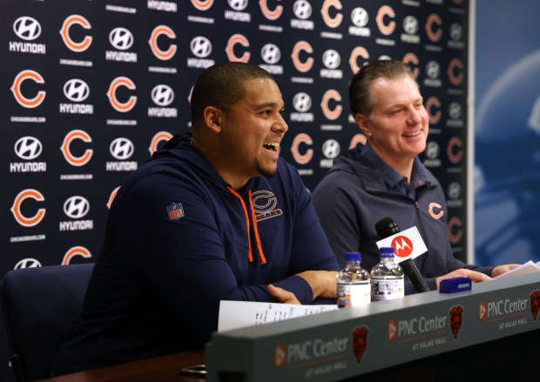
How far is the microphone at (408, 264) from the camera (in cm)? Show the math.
Opposite edges: (379, 220), (429, 290)
Physical size across the view ≈ 17.6 cm
Size in the image = √((429 − 379)² + (290 − 220)²) = 86 px
Focal length ≈ 2480 px
Distance from the camera = focal length × physical size ÷ size in the image = 2480 × 17.6 ÷ 86 = 507.5 cm
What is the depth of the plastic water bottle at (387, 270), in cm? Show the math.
Opposite edges: (385, 247), (388, 300)
Physical size across the view ≈ 10.7 cm
Size in the image = √((388 − 385)² + (300 − 247)²) = 53 px
Distance from the camera = focal length × physical size ÷ size in the image = 2480 × 10.7 ÷ 53 = 500.7 cm
